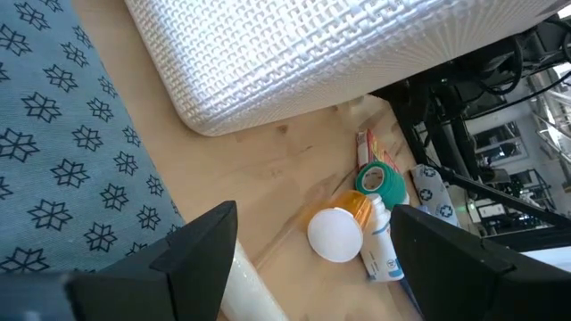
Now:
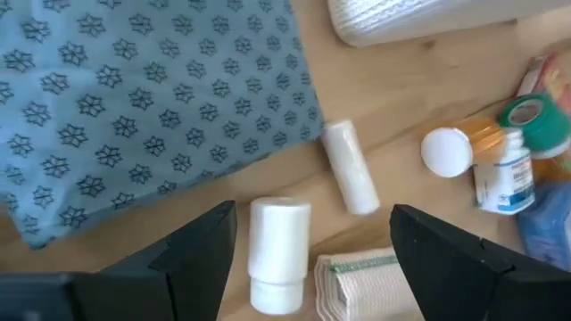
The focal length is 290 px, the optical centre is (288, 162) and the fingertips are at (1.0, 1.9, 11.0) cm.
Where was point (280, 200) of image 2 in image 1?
out of view
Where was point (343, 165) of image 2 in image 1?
[242, 296]
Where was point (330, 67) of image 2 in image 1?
[186, 163]
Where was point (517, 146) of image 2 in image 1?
[382, 210]
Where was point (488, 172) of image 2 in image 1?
[370, 242]
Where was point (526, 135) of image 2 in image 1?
[383, 199]
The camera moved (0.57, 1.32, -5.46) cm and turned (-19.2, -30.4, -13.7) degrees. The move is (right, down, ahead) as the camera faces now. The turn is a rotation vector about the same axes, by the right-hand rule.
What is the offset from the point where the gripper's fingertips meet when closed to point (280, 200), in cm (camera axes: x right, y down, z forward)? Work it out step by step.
Same point in image 1: out of view, so can't triangulate
Depth ≈ 18.7 cm
Right of the camera = (x - centre x) × depth / focal length = (280 - 288) × 18.7 / 290 = -0.5 cm
Down from the camera = (y - centre y) × depth / focal length = (200 - 162) × 18.7 / 290 = 2.5 cm
From the fingertips = (right, down, depth) - fingertips = (-0.5, 2.5, 18.7) - (1.0, 1.9, 11.0) = (-1.5, 0.6, 7.7) cm
If I closed now, would that point be between the fingertips? no
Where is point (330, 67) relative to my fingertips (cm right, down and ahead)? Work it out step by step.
Same point in image 1: (186, 163)
Lens distortion: small
Without the rotation = (186, 163) rotated by (19.2, 30.4, 13.7) degrees = (358, 56)
Parallax in x = 358 - 330 = 28 px
Pixels from centre = 358 - 288 = 70 px
Depth = (focal length × move right - pixels from centre × move ahead) / parallax = (290 × 0.57 - 70 × (-5.46)) / 28 = (165.3 - (-382.2)) / 28 = 547.5 / 28 = 19.6 cm
Right of the camera = (x - centre x) × depth / focal length = (330 - 288) × 19.6 / 290 = 2.8 cm
Down from the camera = (y - centre y) × depth / focal length = (67 - 162) × 19.6 / 290 = -6.4 cm
From the fingertips = (right, down, depth) - fingertips = (2.8, -6.4, 19.6) - (1.0, 1.9, 11.0) = (1.8, -8.3, 8.6) cm
If I closed now, would that point be between the fingertips? no
